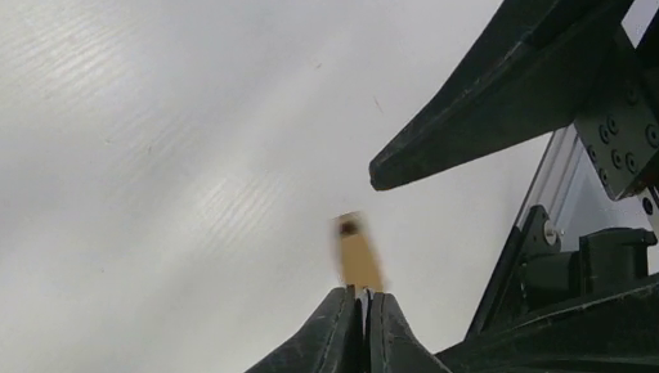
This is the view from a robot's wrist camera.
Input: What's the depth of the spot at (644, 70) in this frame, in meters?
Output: 0.149 meters
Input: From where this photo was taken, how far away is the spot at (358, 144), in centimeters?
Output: 44.6 centimeters
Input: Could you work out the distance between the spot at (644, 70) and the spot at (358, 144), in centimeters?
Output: 30.4 centimeters
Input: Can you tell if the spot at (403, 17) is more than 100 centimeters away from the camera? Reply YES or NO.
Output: NO
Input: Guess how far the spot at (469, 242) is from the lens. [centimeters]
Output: 53.0 centimeters
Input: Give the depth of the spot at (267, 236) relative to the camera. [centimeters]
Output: 36.9 centimeters
